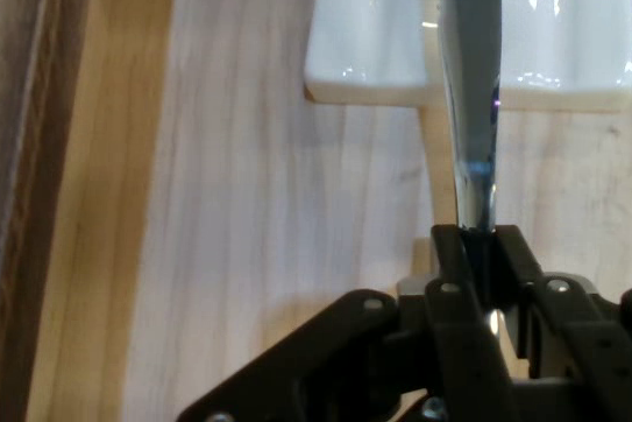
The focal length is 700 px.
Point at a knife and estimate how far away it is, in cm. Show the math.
Pixel: (470, 40)
Endpoints: (441, 47), (500, 47)
Size in pixels = 500 - 441 = 59 px
True size ≈ 1.4 cm
Depth = focal length · true size / size in pixels = 700 · 1.4 / 59 = 16.6 cm
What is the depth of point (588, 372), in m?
0.102
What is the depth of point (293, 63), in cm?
26.5
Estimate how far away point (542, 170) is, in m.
0.239
